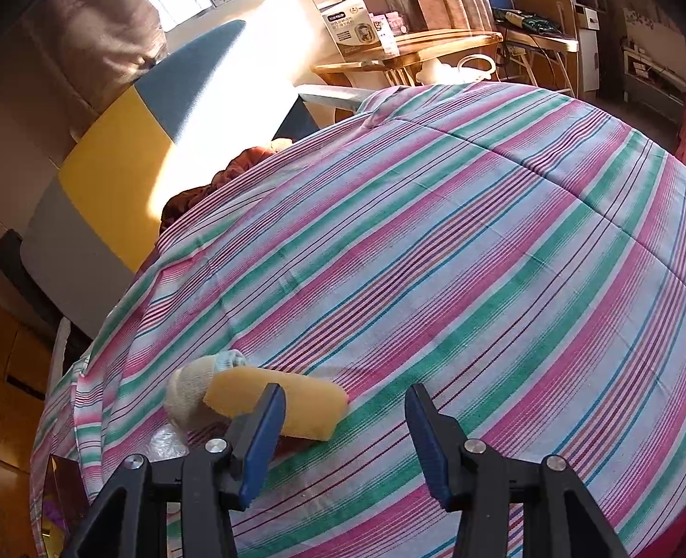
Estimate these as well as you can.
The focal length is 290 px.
[request] Tell me how far into the scene the point at (512, 291) sits, measured from the camera. Reply in plain English.
[reply] 0.174m.
[request] what's the real distance the point at (378, 253) to the point at (268, 232)
Reply in plain English.
[reply] My estimate is 0.142m.
[request] Between the point at (512, 291) and the point at (343, 430), what's the distance? Reply in plain English.
[reply] Roughly 0.145m.
[request] The point at (276, 100) is how far from the camera? Reply in plain English.
[reply] Roughly 0.737m from the viewpoint.
[request] am i right that the point at (333, 285) is further from camera than the point at (343, 430)
(Y/N)
[reply] Y
